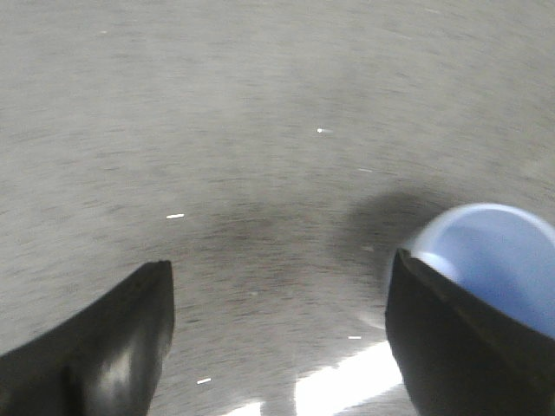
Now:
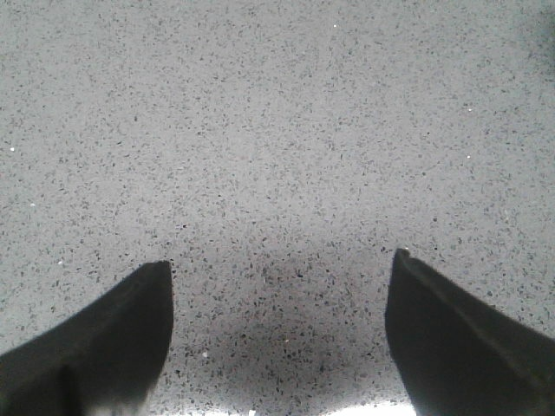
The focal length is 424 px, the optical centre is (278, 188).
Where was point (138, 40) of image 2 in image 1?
out of view
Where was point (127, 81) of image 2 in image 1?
out of view
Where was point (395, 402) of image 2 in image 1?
out of view
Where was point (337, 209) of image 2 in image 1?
out of view
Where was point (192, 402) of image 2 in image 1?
out of view
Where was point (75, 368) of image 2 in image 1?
on the gripper
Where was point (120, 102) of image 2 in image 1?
out of view
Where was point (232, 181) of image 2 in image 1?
out of view
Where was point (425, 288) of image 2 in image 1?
on the gripper
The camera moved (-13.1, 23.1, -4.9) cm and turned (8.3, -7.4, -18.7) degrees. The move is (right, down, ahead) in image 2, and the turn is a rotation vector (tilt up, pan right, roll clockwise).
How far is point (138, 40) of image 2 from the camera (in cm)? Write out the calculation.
In image 1: out of view, so can't triangulate
Estimated depth ≈ 33.8 cm
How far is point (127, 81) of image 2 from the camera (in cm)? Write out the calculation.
In image 1: out of view, so can't triangulate
Estimated depth ≈ 32.4 cm
